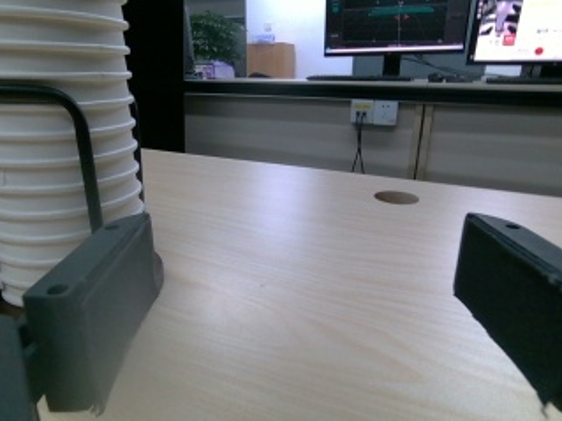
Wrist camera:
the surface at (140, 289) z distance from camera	0.3ft.
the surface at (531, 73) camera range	4.9ft.
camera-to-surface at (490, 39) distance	4.8ft.
